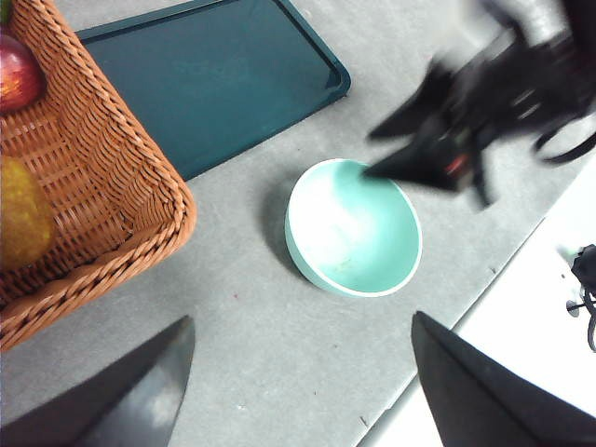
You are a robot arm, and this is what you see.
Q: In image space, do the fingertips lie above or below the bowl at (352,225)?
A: The fingertips appear below the bowl at (352,225) in the photo.
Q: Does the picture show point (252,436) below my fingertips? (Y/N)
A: Y.
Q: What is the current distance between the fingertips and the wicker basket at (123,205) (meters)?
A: Roughly 0.238 meters.
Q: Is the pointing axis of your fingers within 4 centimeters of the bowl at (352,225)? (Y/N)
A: N.
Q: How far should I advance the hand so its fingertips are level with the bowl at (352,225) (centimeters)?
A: 27.7 centimeters more.
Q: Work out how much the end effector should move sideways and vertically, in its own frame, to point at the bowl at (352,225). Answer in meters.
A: Go 0.045 meters right and 0.074 meters down.
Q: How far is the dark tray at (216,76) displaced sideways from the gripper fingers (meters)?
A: Maybe 0.087 meters left.
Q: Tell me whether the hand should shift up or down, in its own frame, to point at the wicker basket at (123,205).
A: Shift down.
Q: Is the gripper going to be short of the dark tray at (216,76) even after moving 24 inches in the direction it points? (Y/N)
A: N.
